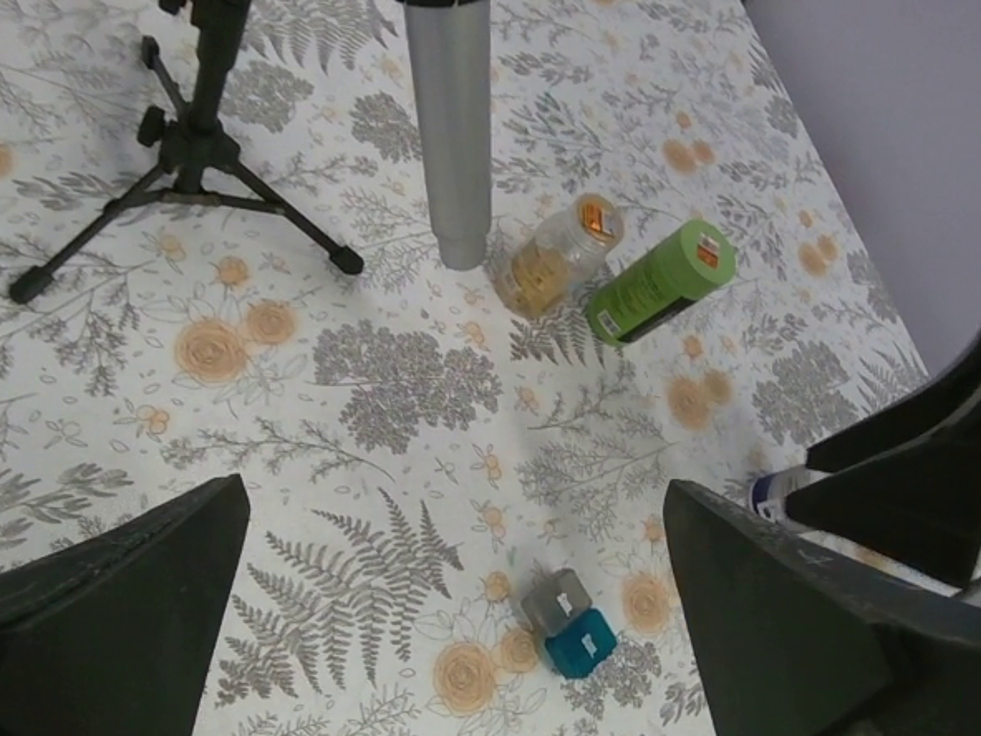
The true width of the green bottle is 1.8 inches.
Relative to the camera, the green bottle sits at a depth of 18.5 inches.
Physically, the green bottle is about 4.6 inches in length.
